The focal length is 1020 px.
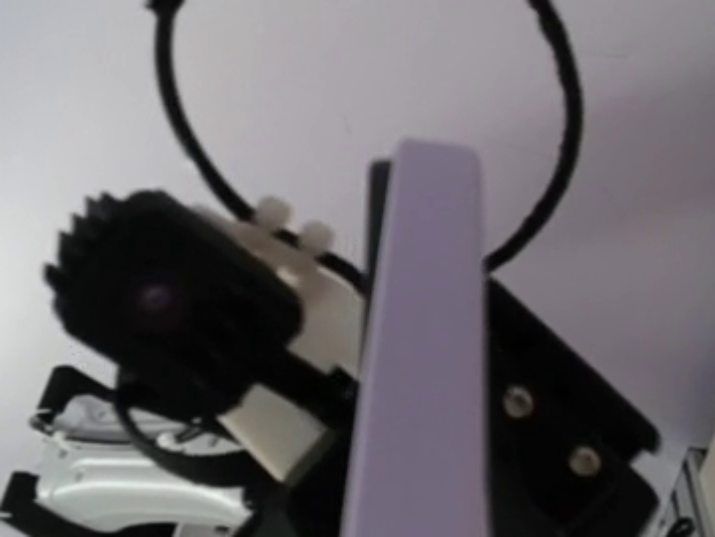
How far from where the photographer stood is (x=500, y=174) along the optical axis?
769 millimetres

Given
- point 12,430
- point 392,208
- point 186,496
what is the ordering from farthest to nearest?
point 12,430 > point 186,496 > point 392,208

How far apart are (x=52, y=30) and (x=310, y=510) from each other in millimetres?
655

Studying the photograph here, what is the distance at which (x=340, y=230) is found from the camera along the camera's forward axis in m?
0.809

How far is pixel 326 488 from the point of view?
237 mm

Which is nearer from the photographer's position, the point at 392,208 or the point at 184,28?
the point at 392,208

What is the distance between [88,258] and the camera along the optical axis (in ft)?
0.710

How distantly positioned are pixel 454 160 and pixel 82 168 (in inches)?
29.29

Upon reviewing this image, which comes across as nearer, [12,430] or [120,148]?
[120,148]

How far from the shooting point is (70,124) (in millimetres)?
820

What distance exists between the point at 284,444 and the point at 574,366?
0.110 meters

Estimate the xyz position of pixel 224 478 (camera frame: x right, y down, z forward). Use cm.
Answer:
(-5.7, 8.8, 42.4)

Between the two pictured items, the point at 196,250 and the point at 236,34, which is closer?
the point at 196,250

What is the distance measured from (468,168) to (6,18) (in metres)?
0.756

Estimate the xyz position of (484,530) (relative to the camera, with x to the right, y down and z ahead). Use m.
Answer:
(0.010, 0.021, 0.081)

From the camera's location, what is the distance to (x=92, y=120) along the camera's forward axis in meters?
0.816

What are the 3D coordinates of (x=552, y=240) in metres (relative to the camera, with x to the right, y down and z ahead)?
(0.150, -0.022, 0.779)

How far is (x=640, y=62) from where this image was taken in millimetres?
721

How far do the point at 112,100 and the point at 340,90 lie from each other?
0.612 ft

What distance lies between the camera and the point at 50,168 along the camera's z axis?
83.8 centimetres

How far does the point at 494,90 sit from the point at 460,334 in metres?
0.669

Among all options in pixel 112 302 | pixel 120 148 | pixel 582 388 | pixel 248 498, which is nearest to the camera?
pixel 112 302

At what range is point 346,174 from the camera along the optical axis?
79.2cm
